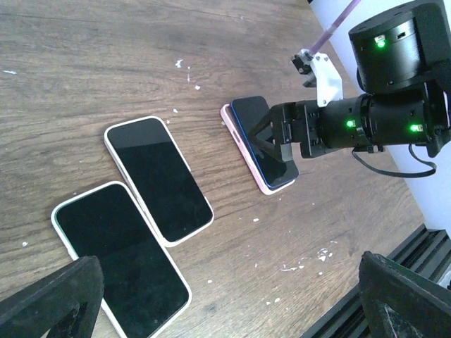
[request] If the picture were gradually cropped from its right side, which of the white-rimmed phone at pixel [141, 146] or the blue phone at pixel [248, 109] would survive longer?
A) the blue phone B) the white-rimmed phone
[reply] B
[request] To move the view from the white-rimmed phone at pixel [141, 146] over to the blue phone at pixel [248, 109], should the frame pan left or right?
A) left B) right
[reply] B
